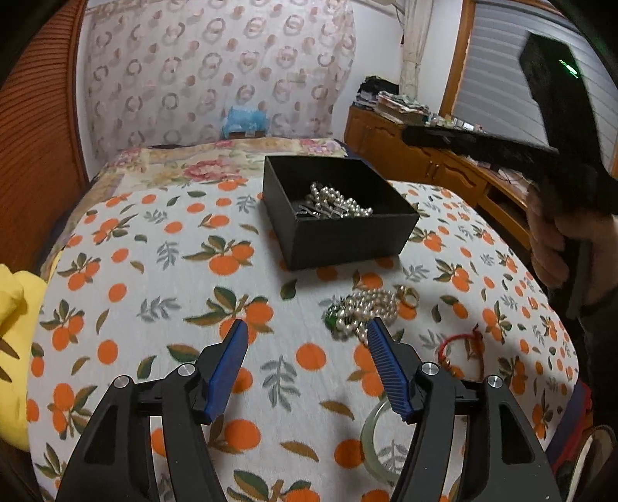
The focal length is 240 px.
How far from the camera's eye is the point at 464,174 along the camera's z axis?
3.637 feet

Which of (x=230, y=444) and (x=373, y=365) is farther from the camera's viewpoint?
(x=373, y=365)

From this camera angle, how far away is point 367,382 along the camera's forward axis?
0.488 feet

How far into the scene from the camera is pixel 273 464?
10.1cm

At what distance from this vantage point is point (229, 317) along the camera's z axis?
0.168 m

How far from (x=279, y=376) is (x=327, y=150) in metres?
1.395

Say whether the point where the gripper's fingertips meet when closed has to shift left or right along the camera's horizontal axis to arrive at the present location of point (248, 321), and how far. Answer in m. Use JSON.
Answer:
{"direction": "left", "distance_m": 0.044}

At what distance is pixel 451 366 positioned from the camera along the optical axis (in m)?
0.162

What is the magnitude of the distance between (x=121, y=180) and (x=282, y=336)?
107.8 centimetres

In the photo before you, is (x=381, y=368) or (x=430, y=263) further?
(x=430, y=263)

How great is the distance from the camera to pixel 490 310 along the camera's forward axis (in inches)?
8.47

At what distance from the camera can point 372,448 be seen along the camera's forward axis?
113 millimetres

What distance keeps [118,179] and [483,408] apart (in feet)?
3.990

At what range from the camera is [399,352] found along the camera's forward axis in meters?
0.087

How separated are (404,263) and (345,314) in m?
0.106

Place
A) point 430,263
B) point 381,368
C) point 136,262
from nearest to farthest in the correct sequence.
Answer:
1. point 381,368
2. point 136,262
3. point 430,263

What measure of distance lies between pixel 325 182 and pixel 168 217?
0.199 m

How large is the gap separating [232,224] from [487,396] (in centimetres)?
25.1

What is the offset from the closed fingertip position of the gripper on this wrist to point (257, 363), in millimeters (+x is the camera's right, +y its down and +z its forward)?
(-35, 33, 17)

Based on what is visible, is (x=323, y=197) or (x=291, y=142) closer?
(x=323, y=197)

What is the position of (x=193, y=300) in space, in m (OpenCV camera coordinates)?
(-0.091, 0.030, 0.171)

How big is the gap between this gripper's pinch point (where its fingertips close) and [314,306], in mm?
58

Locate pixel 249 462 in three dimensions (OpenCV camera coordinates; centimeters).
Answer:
(-3.5, 11.7, 9.9)

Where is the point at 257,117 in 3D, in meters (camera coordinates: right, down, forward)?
(-0.428, -1.209, 1.686)

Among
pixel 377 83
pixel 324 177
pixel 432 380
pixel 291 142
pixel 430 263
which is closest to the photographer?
pixel 432 380

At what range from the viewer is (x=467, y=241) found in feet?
1.005

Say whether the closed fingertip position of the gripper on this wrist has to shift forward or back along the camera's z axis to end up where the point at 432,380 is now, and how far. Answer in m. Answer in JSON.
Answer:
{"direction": "back", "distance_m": 0.065}
